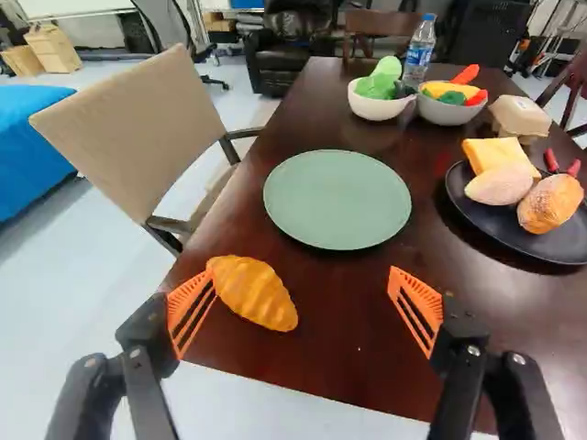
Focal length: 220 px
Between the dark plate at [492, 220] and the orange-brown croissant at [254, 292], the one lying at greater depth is the dark plate.
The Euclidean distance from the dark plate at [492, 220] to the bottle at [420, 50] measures 51.4 cm.
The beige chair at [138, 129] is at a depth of 48.7 cm.
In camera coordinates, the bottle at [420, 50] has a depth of 57.9 cm.
